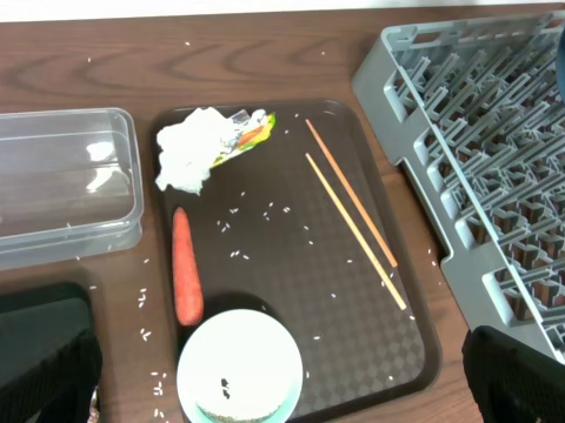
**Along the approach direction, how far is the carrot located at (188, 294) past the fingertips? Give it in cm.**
It's 25.1 cm.

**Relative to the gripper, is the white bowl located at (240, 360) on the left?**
Yes

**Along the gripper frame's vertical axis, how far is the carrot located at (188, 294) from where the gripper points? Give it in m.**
The gripper's vertical error to the carrot located at (188, 294), expressed in its own frame, is 0.182 m down.

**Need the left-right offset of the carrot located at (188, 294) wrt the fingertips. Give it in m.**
It comes to 0.100 m to the left.

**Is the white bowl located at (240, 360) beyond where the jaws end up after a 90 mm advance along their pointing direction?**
Yes

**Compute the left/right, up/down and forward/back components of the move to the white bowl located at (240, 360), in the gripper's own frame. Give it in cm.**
It's 4.5 cm to the left, 24.3 cm down and 21.9 cm forward in the gripper's frame.

